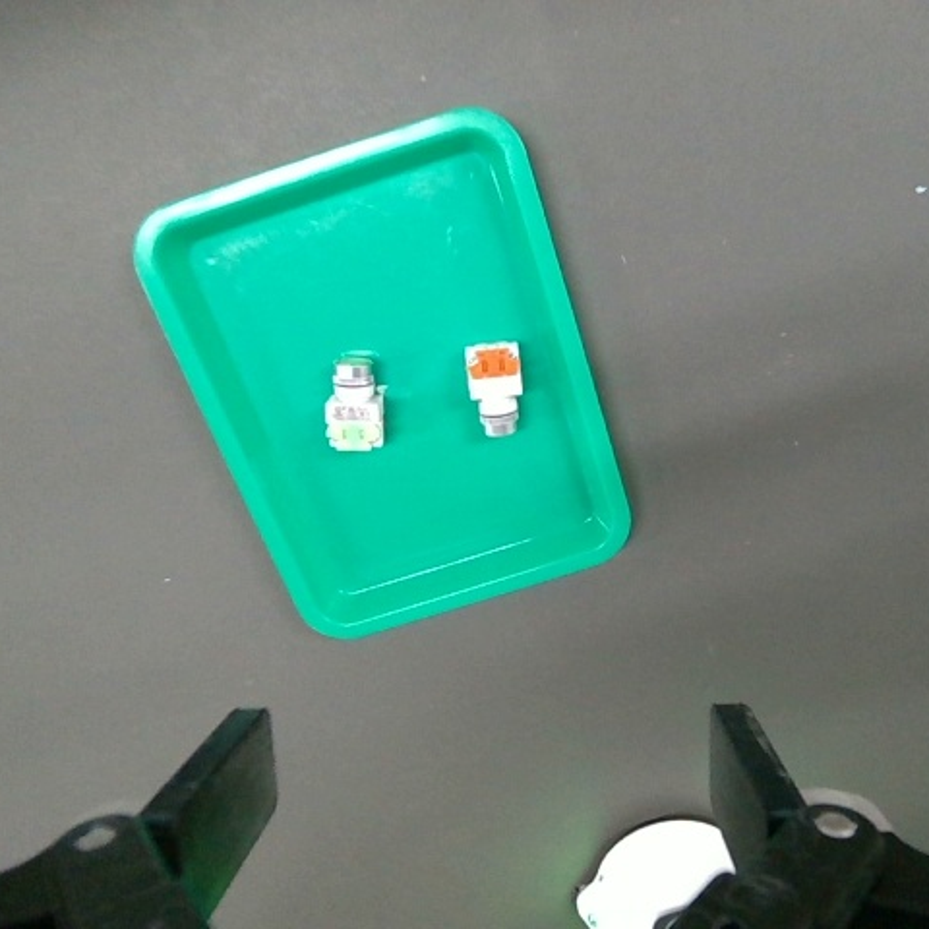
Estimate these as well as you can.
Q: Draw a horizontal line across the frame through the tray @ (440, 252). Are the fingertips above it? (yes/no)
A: No.
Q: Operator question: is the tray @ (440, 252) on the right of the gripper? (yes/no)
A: no
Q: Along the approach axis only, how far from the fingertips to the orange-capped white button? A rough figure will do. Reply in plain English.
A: Close to 0.37 m.
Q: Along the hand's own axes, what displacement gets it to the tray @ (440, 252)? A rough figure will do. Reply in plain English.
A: Move the gripper 0.06 m left, 0.18 m up and 0.37 m forward.
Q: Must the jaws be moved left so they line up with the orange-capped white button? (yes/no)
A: yes
